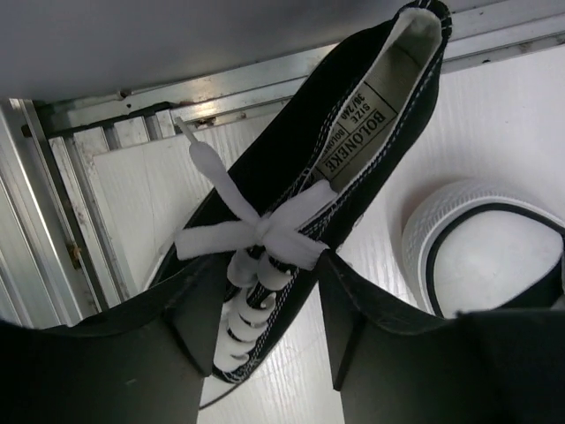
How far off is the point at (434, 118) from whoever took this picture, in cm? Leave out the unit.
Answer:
19.4
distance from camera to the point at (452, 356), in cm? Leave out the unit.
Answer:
3.6
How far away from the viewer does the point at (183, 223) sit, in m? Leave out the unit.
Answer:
0.215
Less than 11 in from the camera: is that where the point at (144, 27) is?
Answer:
yep
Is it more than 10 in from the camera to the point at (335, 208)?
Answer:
nope
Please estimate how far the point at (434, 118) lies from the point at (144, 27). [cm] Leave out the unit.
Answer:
15.6
